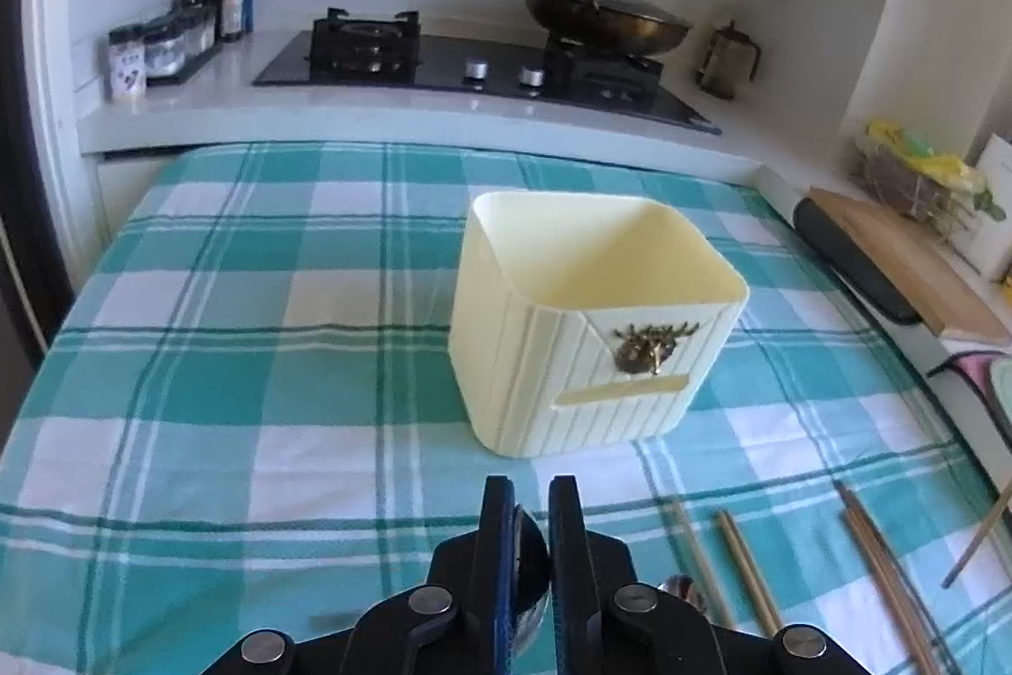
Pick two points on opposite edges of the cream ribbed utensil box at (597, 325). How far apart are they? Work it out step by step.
Actual size ≈ 17.5 cm
Endpoints: (591, 446), (605, 195)
Size in pixels = √((605 - 591)² + (446 - 195)²) = 251 px
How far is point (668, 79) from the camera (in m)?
1.113
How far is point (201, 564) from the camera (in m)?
0.242
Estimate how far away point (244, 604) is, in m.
0.233
